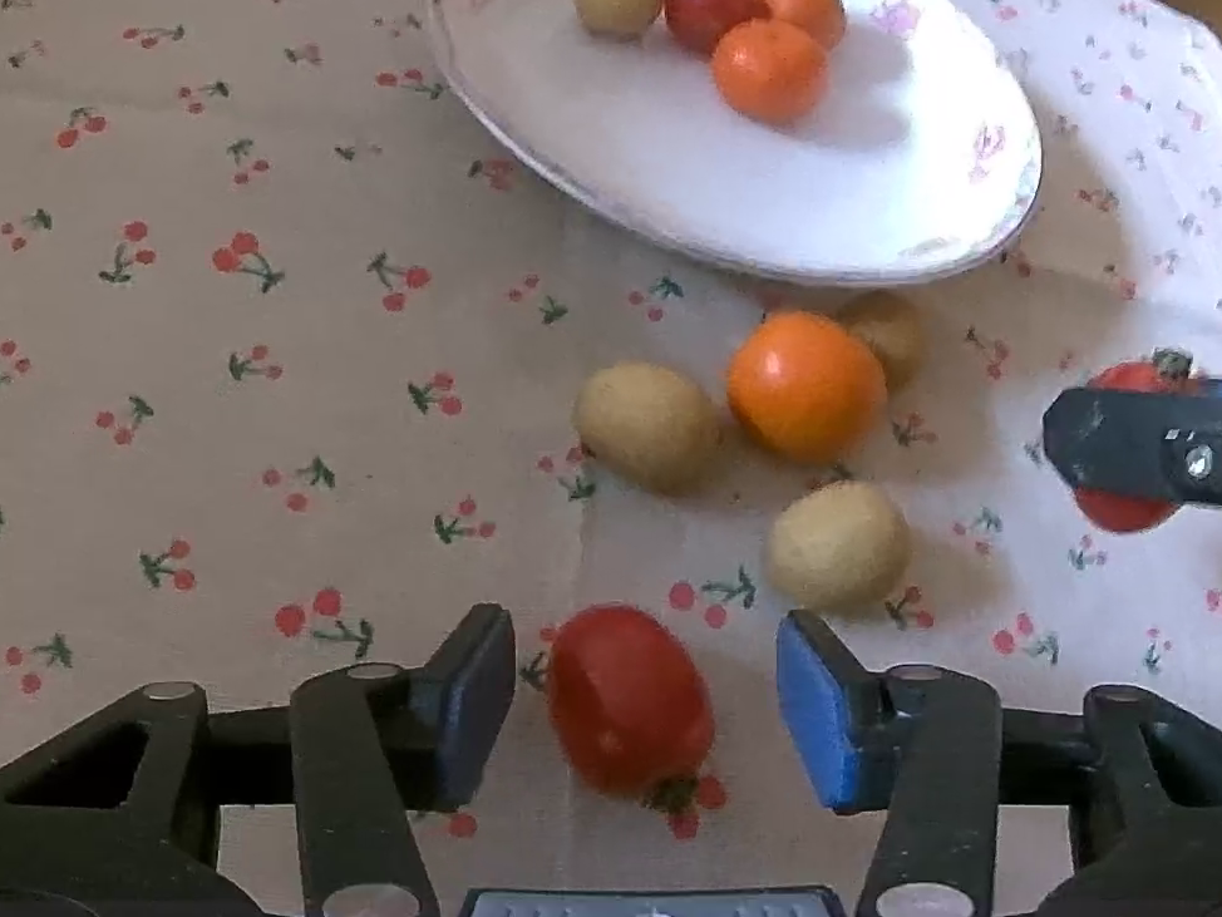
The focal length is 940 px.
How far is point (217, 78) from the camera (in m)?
0.229
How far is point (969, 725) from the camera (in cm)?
9.0
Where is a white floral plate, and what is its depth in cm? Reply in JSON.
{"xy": [910, 174], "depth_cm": 27.2}
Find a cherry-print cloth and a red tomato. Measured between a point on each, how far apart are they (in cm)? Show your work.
Cherry-print cloth: pixel (116, 328), depth: about 18.6 cm
Red tomato: pixel (625, 690), depth: about 14.9 cm
Offset across the image: about 13.3 cm
Depth offset = 18.6 - 14.9 = 3.7 cm
Distance = sqrt(offset across the image^2 + depth offset^2) = sqrt(13.3^2 + 3.7^2) = 13.8 cm
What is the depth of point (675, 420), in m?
0.192
